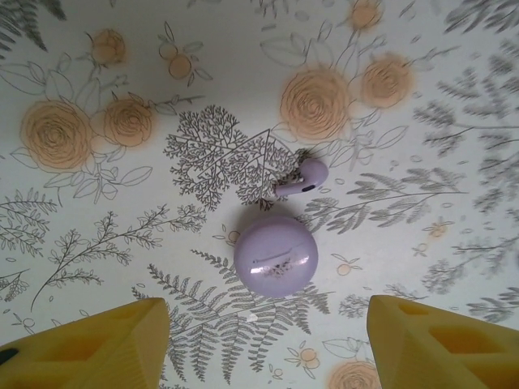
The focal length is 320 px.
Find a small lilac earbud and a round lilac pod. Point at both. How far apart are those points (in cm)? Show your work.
Small lilac earbud: pixel (314, 172), depth ≈ 17.6 cm
Round lilac pod: pixel (275, 255), depth ≈ 17.6 cm
Difference across the image ≈ 5.1 cm
Depth difference = 17.6 - 17.6 = 0.0 cm
Straight-line distance = √(difference across the image² + depth difference²) = √(5.1² + 0.0²) = 5.1 cm
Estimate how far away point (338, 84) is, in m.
0.177
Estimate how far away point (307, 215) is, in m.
0.194
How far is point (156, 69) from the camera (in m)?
0.172
